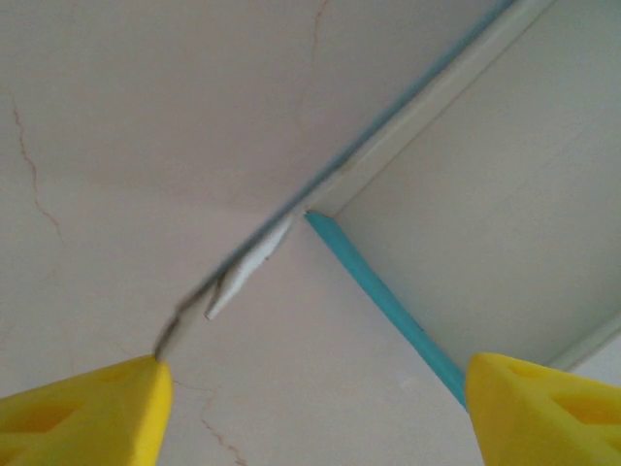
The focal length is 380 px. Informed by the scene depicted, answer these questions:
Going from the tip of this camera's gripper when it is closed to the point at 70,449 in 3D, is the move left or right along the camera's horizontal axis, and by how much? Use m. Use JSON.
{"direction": "left", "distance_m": 0.039}

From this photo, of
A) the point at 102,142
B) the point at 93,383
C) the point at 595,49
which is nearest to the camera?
the point at 93,383

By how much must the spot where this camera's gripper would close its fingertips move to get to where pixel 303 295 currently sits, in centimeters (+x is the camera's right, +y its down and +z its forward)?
(-0.7, 0.5, 14.9)

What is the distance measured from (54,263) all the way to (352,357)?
215mm

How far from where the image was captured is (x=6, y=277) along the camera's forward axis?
0.893 feet

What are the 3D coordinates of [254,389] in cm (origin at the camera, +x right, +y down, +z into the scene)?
(-3.8, 10.6, 25.6)

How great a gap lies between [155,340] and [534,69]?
0.287 metres

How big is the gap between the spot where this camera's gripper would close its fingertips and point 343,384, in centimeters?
16.7

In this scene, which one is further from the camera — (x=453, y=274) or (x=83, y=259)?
(x=83, y=259)

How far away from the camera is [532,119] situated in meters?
0.211

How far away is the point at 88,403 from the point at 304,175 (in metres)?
0.180

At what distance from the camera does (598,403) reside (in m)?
0.070

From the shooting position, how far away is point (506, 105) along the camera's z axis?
8.32 inches

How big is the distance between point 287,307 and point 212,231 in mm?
68

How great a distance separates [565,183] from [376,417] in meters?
0.182

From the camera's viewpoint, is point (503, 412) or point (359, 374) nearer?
point (503, 412)

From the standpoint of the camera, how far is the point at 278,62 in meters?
0.226

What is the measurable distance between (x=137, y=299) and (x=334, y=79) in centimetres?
19.3

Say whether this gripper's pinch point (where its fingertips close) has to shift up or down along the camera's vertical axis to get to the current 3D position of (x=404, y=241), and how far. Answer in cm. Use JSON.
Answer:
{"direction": "up", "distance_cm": 3.0}

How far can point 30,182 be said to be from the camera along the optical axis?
0.851ft

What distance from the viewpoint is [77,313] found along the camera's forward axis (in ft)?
0.878

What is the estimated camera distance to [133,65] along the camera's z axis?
0.238 metres

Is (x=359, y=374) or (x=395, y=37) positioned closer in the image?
(x=395, y=37)

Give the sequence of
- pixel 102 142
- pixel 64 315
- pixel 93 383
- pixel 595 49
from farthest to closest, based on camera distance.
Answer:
1. pixel 64 315
2. pixel 102 142
3. pixel 595 49
4. pixel 93 383

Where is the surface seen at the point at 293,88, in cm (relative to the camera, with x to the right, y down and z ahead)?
(-1.0, -8.5, 22.7)

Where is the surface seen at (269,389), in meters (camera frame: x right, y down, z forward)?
(-0.028, 0.105, 0.254)

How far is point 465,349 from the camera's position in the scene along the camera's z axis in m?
0.232
